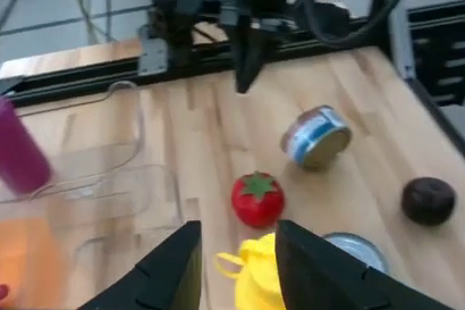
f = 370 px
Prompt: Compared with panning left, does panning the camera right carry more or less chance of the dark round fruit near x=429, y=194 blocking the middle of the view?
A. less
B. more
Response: B.

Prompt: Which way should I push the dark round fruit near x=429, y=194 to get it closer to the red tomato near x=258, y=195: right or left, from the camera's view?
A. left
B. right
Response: A.

